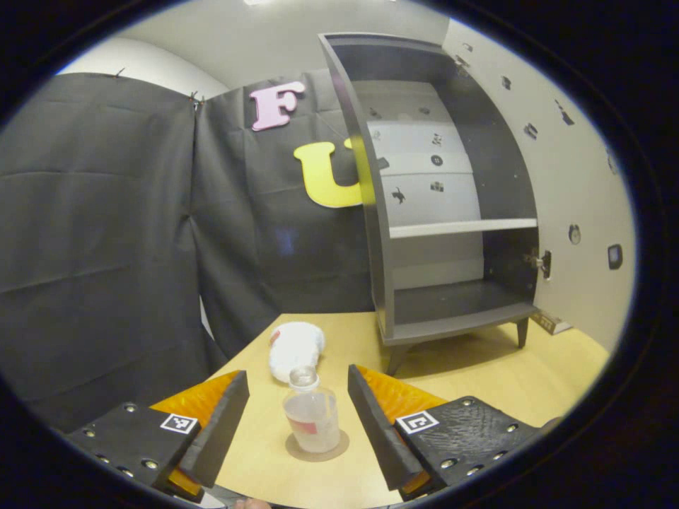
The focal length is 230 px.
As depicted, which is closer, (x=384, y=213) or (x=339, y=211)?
(x=384, y=213)

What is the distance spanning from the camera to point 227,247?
889 mm

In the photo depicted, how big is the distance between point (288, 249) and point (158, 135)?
3.011 ft

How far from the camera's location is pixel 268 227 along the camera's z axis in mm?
882

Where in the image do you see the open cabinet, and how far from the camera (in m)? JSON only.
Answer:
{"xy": [440, 213], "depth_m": 0.671}

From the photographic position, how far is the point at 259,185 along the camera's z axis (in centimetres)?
86.8

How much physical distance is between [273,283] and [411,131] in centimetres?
86.8

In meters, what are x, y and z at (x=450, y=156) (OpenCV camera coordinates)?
(0.399, -0.375, 0.641)

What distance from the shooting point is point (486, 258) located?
0.662 meters

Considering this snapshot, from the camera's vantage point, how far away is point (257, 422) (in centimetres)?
29.8

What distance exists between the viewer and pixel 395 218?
2.226ft

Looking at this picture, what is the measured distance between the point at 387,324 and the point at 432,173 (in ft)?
1.816

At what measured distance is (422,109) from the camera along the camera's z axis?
629 mm

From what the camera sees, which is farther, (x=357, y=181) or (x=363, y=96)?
(x=357, y=181)

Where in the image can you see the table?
(483, 382)

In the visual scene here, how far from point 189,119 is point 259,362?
1416 millimetres

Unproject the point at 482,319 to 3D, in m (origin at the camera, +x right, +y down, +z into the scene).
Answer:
(0.329, 0.158, 0.412)

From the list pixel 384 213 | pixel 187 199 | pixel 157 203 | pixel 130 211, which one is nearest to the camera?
pixel 384 213

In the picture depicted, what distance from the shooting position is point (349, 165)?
2.795 ft
